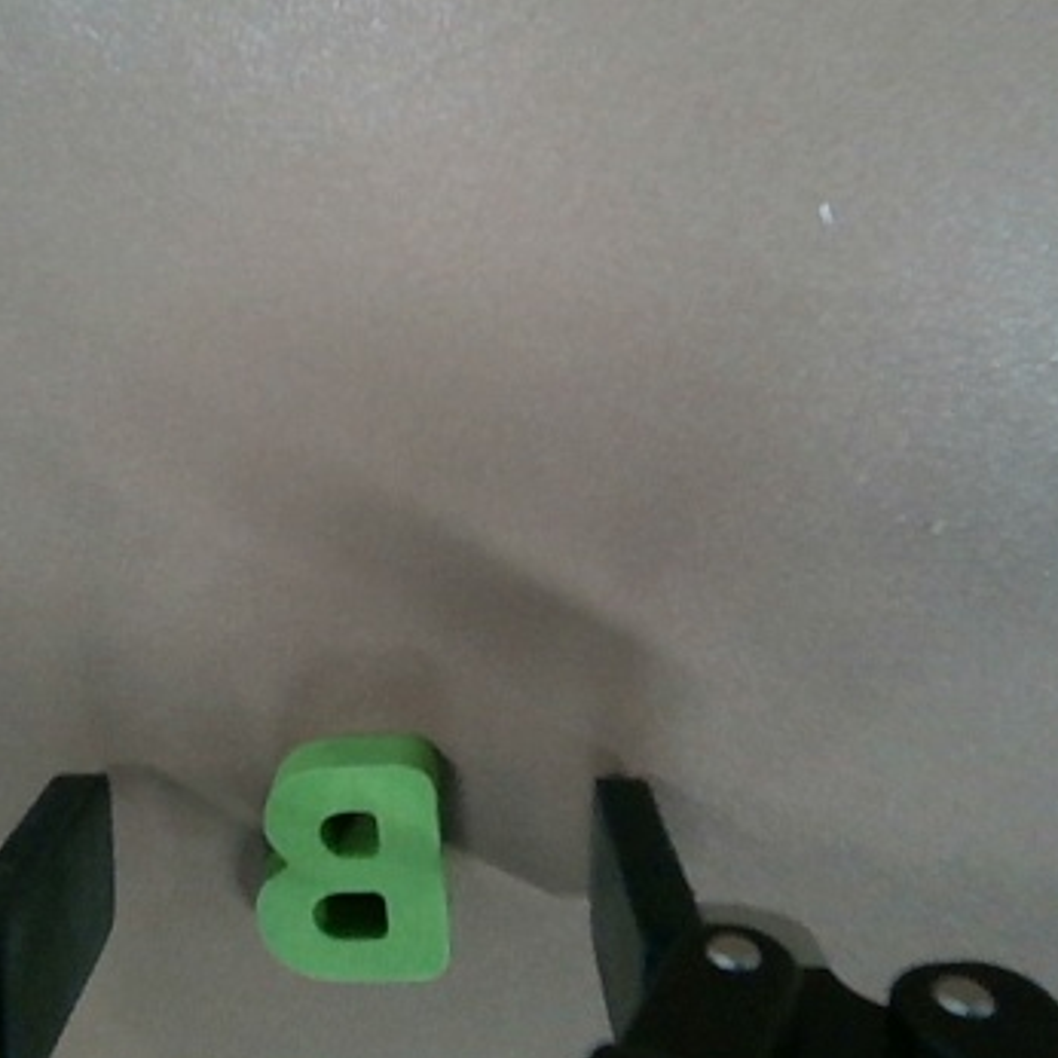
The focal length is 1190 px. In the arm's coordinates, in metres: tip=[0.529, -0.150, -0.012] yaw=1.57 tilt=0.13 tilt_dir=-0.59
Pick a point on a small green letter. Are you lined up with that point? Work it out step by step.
Small green letter: at (356, 894)
Spot straight below the gripper: (348, 873)
Error right in the picture ~ 0.001 m
Error up in the picture ~ 0.000 m
Picture right, in the arm's axes = (cos(yaw), sin(yaw)) = (cos(1.57), sin(1.57)) = (0.001, 1.000)
Picture up, in the arm's axes = (-sin(yaw), cos(yaw)) = (-1.000, 0.001)
Move = error right * picture right + error up * picture up = 0.001 * (0.001, 1.000) + 0.000 * (-1.000, 0.001) = (0.000, 0.001) m
Goal = tip + move = (0.529, -0.150) + (0.000, 0.001) = (0.529, -0.149) m
Distance to move = sqrt(0.000**2 + 0.001**2) = 0.001 m
Lined up (within 0.02 m)? 0.001 < 0.02, so yes
